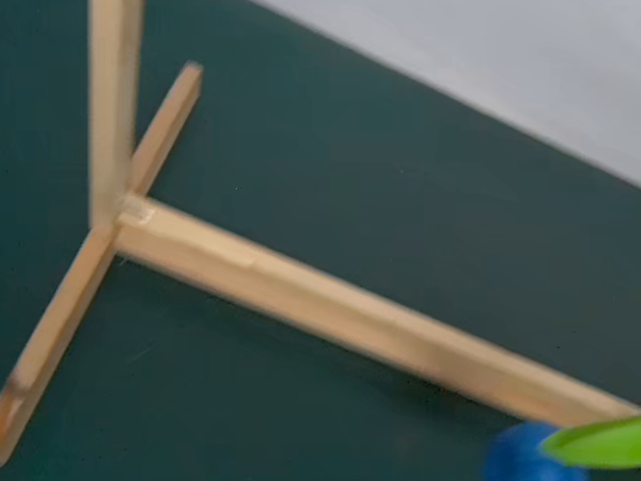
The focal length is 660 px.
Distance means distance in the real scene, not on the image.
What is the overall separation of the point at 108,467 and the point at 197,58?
0.293m

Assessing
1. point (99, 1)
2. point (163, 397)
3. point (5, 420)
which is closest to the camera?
point (99, 1)

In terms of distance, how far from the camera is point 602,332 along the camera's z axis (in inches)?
18.14

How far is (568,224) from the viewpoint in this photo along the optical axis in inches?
20.24

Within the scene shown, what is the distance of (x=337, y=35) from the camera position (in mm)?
564

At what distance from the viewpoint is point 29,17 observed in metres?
0.480

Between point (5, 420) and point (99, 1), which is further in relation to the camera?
point (5, 420)

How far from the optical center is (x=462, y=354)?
0.373m

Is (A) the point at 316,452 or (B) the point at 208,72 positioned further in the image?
(B) the point at 208,72

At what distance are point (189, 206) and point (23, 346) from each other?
0.131 metres

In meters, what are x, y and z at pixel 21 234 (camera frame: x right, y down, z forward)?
(-0.172, -0.001, 0.382)

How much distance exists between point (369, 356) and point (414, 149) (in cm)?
17.7

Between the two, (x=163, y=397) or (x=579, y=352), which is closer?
(x=163, y=397)

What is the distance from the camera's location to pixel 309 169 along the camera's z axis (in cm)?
47.2

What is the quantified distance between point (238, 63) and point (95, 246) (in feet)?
0.671

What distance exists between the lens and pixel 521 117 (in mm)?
576

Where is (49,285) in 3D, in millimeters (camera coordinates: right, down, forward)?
(-152, 25, 369)

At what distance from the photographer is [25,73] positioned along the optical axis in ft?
1.479

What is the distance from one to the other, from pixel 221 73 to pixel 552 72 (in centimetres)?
25.8

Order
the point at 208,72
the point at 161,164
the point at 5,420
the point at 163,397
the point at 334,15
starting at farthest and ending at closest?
the point at 334,15, the point at 208,72, the point at 161,164, the point at 163,397, the point at 5,420

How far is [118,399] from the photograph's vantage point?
341 mm

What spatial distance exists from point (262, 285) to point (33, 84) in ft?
0.676

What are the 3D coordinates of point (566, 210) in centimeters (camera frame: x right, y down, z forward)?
(19.1, -1.9, 52.3)
